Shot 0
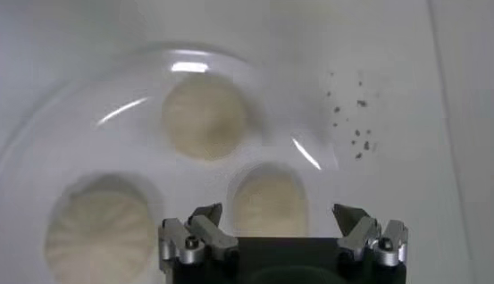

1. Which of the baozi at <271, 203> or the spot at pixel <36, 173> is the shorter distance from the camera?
The spot at pixel <36, 173>.
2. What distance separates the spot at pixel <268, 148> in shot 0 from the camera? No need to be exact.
~307 millimeters.
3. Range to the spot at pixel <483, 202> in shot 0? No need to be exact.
~372 millimeters.
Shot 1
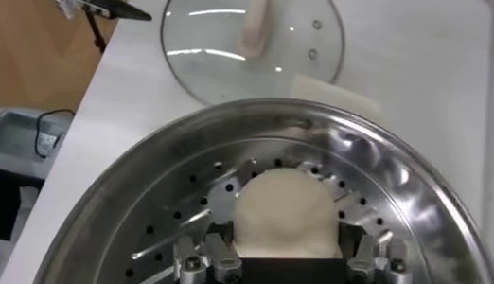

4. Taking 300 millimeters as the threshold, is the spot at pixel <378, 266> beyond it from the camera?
No.
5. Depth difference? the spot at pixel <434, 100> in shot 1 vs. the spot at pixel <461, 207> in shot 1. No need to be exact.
~266 millimeters.
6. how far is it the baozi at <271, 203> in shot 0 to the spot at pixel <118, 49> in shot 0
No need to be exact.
~214 millimeters.
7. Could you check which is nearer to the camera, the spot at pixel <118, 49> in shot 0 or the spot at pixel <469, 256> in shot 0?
The spot at pixel <118, 49> in shot 0.
